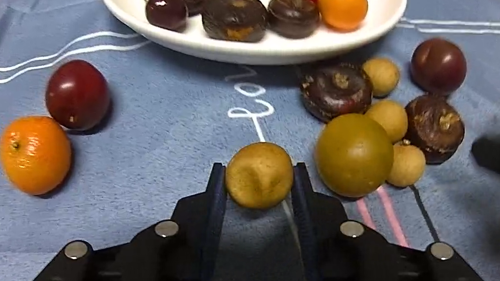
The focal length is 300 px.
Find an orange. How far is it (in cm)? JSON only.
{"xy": [35, 154], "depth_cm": 11.4}
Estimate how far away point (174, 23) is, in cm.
18.4
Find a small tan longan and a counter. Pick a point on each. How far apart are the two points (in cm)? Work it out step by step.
Small tan longan: at (260, 176), depth ≈ 10.7 cm
Counter: at (139, 168), depth ≈ 14.4 cm
Offset in the image plane ≈ 6.2 cm
Depth offset = 14.4 - 10.7 = 3.7 cm
Distance = √(offset in the image plane² + depth offset²) = √(6.2² + 3.7²) = 7.2 cm
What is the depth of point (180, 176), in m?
0.143
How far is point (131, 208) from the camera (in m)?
0.130
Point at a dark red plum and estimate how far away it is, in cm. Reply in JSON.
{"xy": [77, 94], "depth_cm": 13.6}
